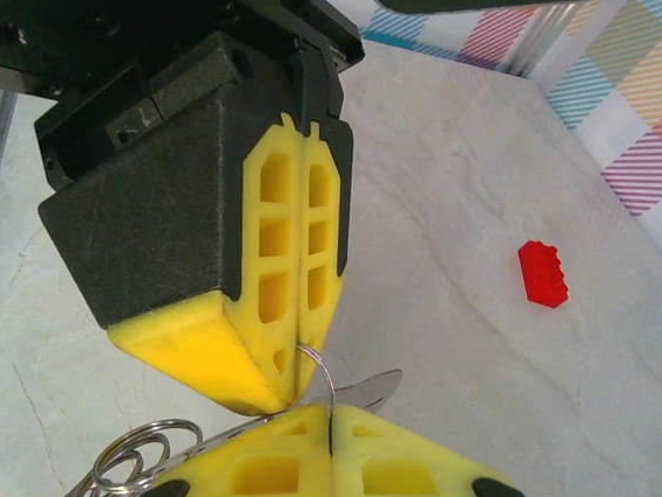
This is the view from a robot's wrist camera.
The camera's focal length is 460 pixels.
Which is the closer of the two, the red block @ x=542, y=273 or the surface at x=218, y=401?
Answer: the surface at x=218, y=401
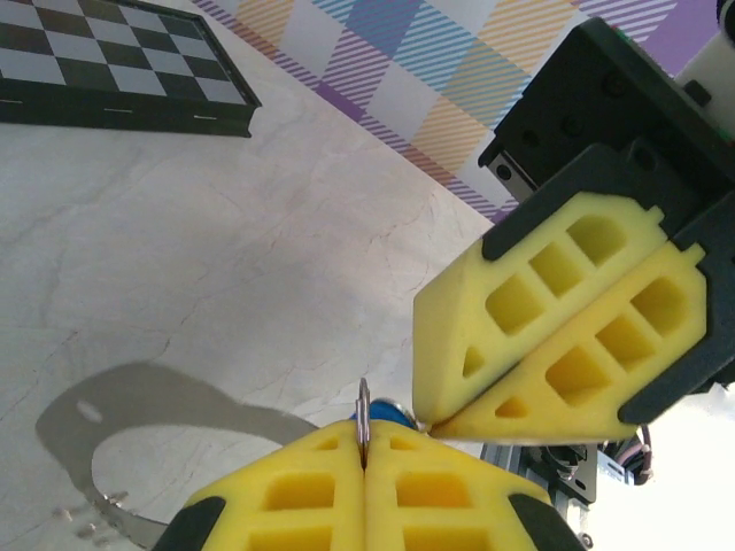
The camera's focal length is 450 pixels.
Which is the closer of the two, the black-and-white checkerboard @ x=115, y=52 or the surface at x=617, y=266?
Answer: the surface at x=617, y=266
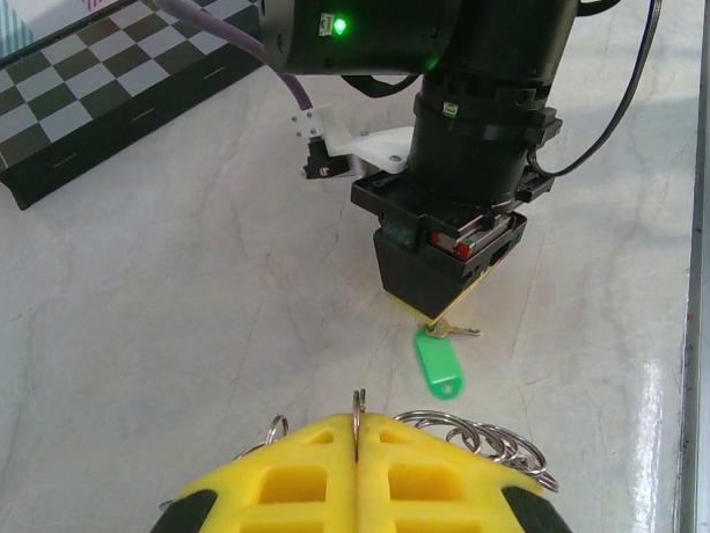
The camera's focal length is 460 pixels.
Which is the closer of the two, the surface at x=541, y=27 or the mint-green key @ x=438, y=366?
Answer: the surface at x=541, y=27
